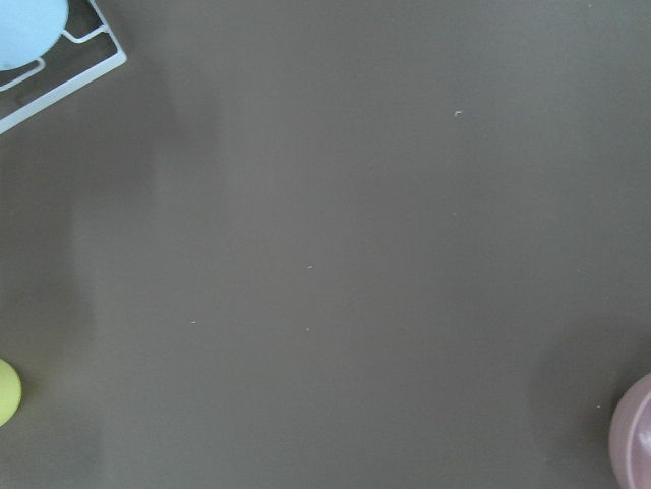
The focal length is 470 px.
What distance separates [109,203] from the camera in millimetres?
378

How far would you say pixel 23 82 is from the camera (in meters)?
0.381

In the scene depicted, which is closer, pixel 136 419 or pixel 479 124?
pixel 136 419

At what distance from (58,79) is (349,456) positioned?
381 millimetres

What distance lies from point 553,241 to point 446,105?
0.145 m

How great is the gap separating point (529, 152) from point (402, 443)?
0.856ft

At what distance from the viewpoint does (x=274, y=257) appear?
38.1cm

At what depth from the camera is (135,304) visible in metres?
0.373

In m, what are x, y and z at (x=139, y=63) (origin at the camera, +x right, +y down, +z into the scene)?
(-0.153, -0.150, 0.388)

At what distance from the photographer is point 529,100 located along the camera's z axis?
40.2cm

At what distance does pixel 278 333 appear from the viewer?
37.6cm

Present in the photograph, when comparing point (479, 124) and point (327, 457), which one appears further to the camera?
point (479, 124)

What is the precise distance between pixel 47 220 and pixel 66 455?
0.600 ft

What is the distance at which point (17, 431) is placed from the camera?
1.185 feet

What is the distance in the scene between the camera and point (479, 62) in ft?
1.319

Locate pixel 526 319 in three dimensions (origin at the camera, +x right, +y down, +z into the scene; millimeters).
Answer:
(164, 59, 387)

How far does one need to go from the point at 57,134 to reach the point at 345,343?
0.286 m

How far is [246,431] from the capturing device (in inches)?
14.54

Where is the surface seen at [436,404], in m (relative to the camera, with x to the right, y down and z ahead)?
(0.089, 0.126, 0.378)

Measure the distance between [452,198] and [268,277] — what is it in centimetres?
16.5

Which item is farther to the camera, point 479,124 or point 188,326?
point 479,124
